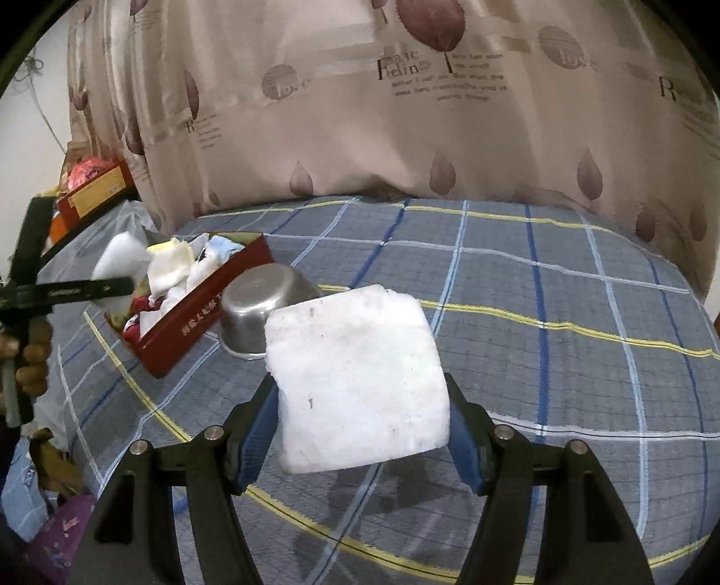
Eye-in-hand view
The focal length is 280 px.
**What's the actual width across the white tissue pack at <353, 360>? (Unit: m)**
About 0.06 m

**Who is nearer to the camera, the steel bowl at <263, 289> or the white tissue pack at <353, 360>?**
The white tissue pack

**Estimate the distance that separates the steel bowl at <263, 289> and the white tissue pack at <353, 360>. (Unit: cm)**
About 18 cm

